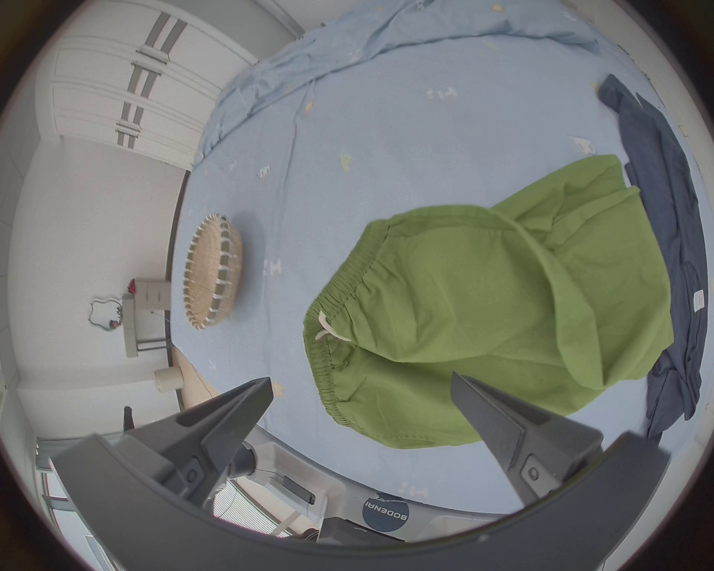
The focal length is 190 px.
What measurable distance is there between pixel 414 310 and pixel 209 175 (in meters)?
0.90

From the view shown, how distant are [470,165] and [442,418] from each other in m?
0.32

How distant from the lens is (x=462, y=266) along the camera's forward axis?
0.18m

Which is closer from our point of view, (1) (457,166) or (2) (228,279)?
(1) (457,166)

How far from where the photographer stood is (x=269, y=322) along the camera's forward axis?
354 mm

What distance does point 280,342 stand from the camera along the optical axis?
0.34 meters

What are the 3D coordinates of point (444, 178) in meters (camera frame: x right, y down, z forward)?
(0.115, -0.140, 0.218)

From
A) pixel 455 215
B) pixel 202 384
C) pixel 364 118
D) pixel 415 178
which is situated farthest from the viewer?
pixel 202 384

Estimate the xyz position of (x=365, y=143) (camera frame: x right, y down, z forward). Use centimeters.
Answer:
(1.6, -23.4, 27.2)

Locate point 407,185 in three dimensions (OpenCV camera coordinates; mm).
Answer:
(70, -137, 241)

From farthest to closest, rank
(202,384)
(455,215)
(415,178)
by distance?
(202,384), (415,178), (455,215)

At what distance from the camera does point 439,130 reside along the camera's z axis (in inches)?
8.59

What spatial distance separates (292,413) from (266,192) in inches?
18.37

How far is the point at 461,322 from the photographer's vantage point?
160 mm

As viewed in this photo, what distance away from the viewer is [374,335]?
200mm

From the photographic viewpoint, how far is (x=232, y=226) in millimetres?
355

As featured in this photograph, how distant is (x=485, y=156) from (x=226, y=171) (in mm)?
717

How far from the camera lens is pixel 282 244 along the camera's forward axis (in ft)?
1.13

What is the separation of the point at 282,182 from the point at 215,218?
189 mm

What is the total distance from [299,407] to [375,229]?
332 mm

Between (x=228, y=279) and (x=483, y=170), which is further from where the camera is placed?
(x=228, y=279)

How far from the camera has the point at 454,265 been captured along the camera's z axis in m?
0.18

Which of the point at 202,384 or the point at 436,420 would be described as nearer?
the point at 436,420
